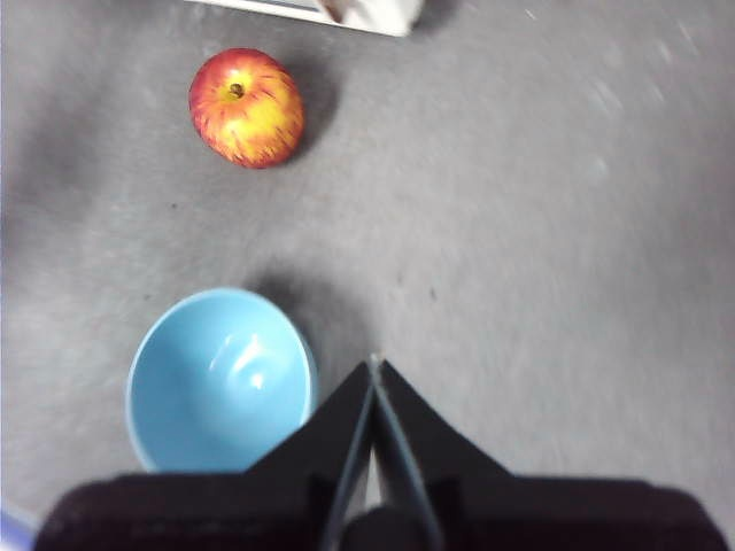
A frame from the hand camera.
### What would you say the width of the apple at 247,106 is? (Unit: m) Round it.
Maybe 0.08 metres.

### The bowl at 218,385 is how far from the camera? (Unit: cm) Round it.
The camera is 37 centimetres from the bowl at 218,385.

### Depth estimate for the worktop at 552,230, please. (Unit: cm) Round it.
Looks like 32 centimetres.

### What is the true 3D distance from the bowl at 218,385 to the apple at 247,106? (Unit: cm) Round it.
Roughly 19 centimetres in a straight line.

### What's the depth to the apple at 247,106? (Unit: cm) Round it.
It's about 33 centimetres away.

